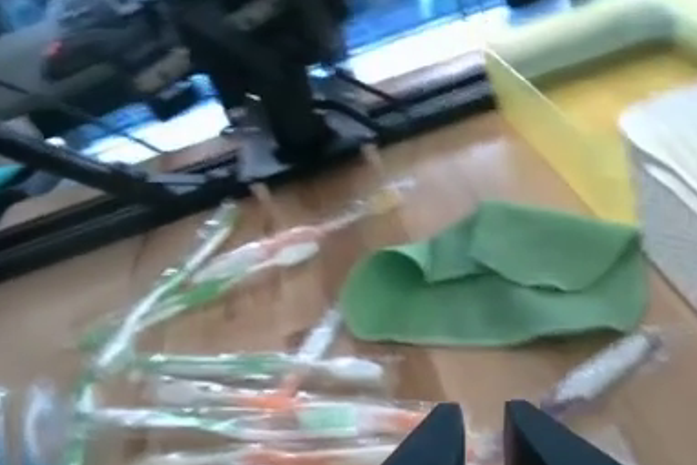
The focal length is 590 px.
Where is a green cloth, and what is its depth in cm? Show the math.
Location: (497, 274)
Opposite edges: (349, 273), (643, 273)
Apparent size = 643 − 349 = 294 px
True size ≈ 17.5 cm
Distance from the camera = focal length × true size / apparent size = 590 × 17.5 / 294 = 35.1 cm
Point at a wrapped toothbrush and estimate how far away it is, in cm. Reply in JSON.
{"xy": [597, 374], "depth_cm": 29.2}
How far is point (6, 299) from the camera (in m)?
0.509
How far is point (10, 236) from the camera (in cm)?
56.2
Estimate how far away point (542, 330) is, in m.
0.318
